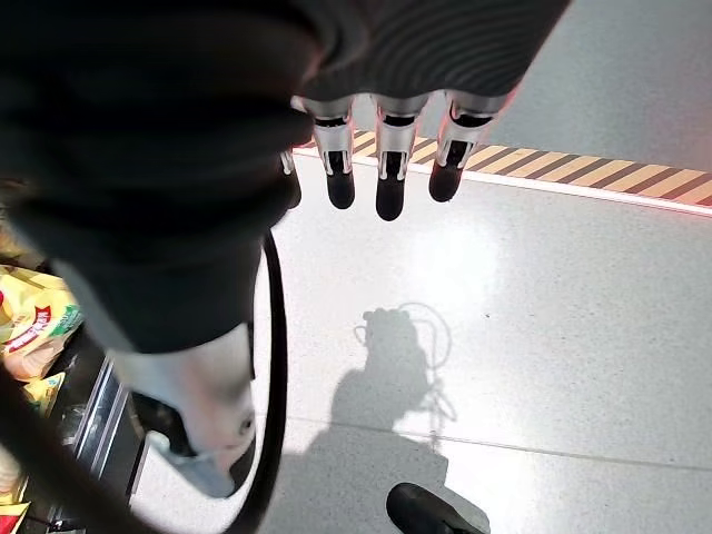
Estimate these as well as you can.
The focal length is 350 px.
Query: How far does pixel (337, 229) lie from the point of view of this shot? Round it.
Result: 74 cm
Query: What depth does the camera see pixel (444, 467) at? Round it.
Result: 56 cm
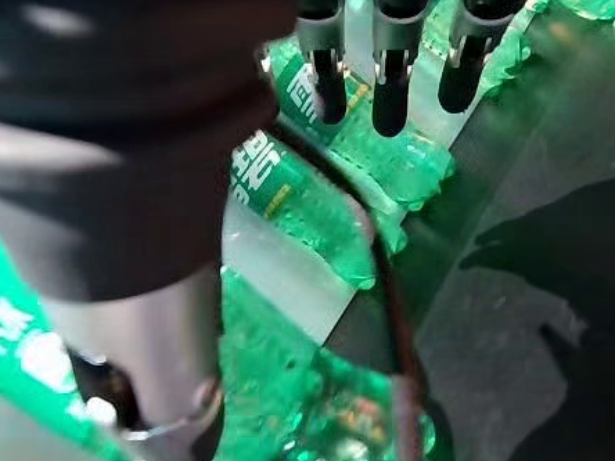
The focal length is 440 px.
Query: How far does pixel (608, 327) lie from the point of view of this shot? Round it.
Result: 12 cm
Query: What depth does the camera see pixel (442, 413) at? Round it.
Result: 15 cm
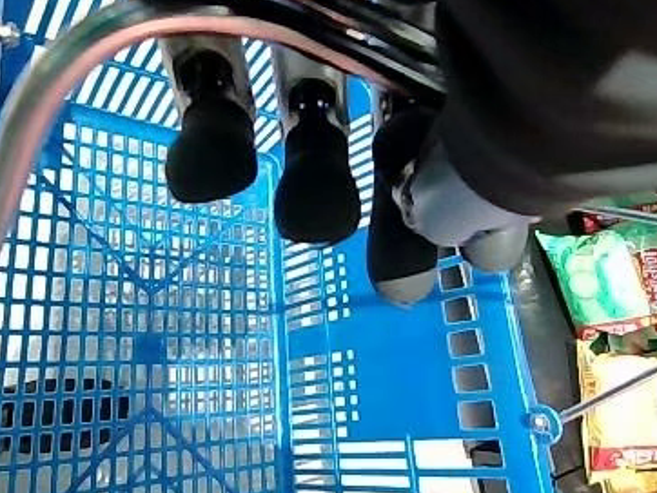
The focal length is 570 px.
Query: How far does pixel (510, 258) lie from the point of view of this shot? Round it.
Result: 13 cm
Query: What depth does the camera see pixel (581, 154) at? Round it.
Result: 7 cm
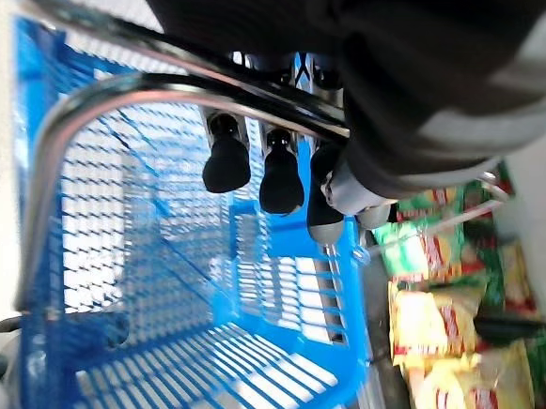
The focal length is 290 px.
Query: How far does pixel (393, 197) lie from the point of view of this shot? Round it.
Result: 8 cm
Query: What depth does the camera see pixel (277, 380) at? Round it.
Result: 30 cm
